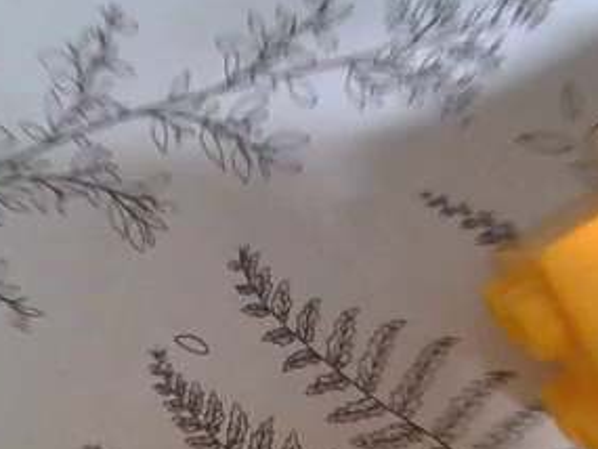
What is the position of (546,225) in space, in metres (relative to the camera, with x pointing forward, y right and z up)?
(0.115, 0.035, 0.000)

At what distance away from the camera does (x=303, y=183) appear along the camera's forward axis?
0.121 meters

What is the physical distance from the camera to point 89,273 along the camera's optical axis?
123mm

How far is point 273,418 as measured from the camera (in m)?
0.121

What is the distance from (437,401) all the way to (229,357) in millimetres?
32

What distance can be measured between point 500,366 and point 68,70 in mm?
78

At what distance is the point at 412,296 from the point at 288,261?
0.019 metres

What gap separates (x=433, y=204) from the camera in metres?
0.120

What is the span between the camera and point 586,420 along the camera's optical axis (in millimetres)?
93

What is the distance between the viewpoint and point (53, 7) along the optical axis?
0.409 feet

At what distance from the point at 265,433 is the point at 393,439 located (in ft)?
0.063

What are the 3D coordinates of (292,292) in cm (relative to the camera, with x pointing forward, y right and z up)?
(12.1, -0.1, -1.0)

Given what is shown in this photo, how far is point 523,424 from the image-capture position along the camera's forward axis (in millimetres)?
118

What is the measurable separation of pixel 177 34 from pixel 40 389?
0.057m

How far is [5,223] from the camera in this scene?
0.124m

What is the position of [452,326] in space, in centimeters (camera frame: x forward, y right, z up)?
(11.9, 2.3, -1.5)

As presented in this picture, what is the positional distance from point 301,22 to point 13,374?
6.8cm

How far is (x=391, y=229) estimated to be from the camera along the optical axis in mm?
120
